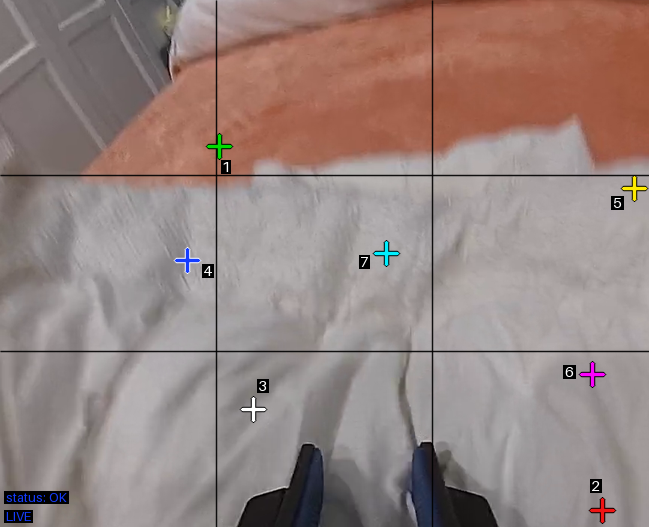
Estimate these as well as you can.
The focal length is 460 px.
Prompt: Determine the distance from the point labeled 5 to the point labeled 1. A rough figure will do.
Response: I'd say 466 mm.

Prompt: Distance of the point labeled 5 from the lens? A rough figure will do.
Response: The point labeled 5 sits about 165 mm away.

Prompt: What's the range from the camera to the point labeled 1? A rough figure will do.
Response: It's 538 mm away.

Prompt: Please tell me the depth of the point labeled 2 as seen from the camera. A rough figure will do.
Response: Estimated at 88 mm.

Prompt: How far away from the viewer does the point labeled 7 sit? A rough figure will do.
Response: About 182 mm.

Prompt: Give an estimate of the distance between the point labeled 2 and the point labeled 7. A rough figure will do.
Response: Around 123 mm, point to point.

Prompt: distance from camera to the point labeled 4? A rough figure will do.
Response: Around 204 mm.

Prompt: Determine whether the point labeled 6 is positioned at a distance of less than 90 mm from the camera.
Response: no

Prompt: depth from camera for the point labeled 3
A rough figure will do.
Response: 137 mm or so.

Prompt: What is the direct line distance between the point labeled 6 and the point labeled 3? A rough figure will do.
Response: That's roughly 104 mm.

